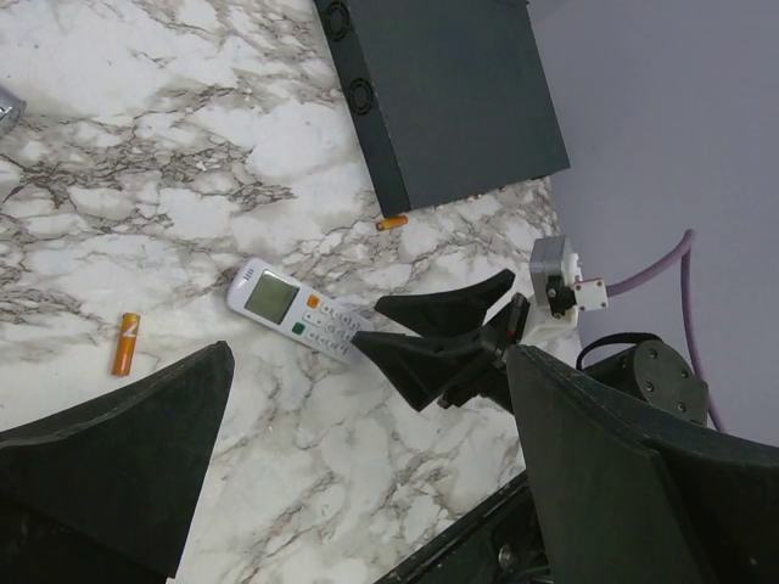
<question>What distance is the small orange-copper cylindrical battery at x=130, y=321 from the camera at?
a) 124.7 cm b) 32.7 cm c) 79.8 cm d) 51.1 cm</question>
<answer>b)</answer>
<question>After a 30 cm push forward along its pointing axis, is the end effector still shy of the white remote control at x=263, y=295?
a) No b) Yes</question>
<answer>a)</answer>
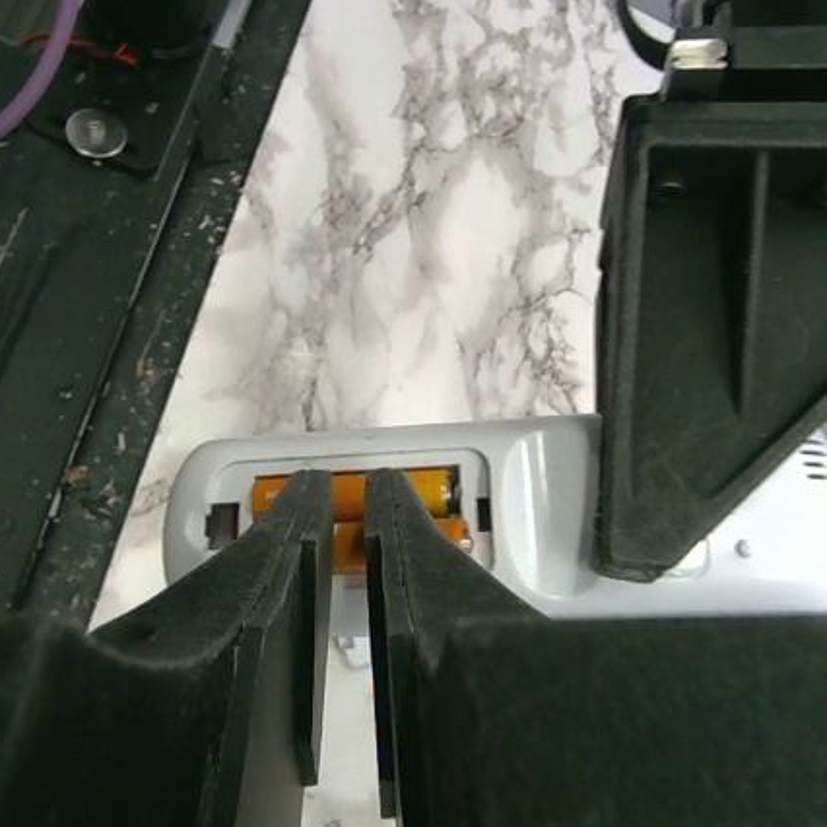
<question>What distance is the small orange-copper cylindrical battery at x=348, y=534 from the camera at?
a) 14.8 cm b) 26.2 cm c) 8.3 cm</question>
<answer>a)</answer>
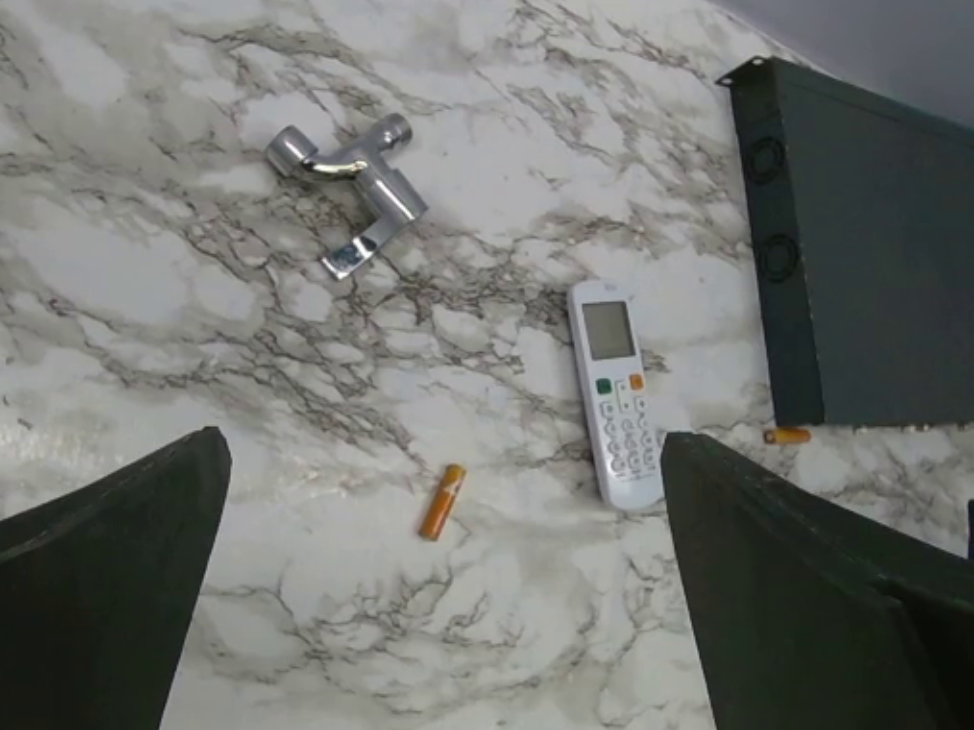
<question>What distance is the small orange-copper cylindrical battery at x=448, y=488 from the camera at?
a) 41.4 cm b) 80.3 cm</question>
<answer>a)</answer>
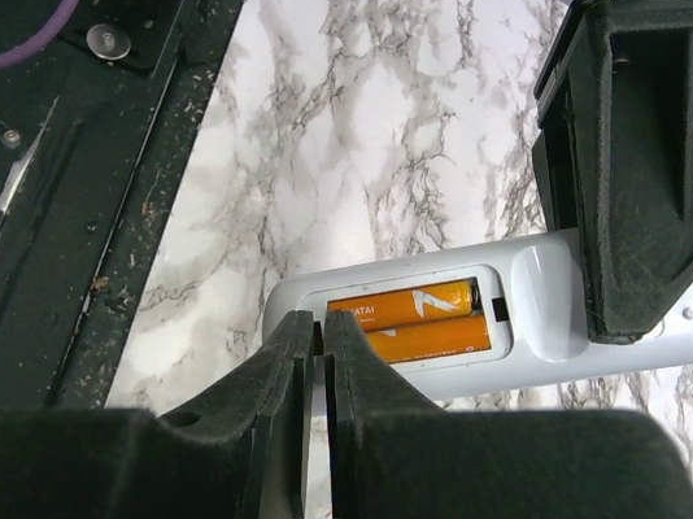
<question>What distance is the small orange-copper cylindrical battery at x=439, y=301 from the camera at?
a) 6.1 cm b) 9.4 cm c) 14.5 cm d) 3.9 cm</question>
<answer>c)</answer>
